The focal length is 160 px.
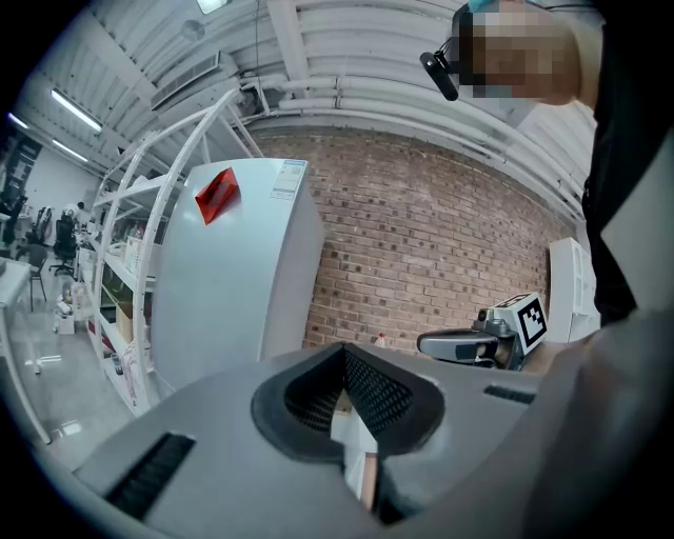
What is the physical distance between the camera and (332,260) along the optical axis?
99.3 centimetres

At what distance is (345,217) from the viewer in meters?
1.028

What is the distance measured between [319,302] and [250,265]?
639 mm

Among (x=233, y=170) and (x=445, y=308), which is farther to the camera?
(x=445, y=308)

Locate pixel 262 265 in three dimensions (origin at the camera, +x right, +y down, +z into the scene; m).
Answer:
(-0.192, -0.001, 0.373)

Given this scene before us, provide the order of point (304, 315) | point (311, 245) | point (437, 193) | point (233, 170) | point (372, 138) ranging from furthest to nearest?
point (372, 138) → point (437, 193) → point (304, 315) → point (311, 245) → point (233, 170)

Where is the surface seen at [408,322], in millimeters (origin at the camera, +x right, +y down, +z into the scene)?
(426, 354, 916)

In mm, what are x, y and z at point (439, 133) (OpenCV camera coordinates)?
(802, -1073, 924)

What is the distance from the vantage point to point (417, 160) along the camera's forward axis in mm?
1071

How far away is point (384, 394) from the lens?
60 mm

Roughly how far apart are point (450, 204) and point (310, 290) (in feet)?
3.801

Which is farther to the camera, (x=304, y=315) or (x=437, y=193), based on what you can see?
(x=437, y=193)

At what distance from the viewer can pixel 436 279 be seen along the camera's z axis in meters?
0.942

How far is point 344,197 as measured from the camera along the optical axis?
1049 mm

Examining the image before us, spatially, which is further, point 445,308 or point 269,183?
point 445,308

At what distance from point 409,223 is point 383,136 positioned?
85.1 centimetres

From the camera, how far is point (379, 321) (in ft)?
3.044

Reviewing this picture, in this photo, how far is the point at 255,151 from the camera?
0.820 meters

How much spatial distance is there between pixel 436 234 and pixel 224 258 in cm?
116.4

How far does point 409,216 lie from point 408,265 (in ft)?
1.127

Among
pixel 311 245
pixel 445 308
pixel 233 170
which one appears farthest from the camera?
pixel 445 308

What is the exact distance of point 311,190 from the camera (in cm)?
107.1

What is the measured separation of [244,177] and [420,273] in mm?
1026
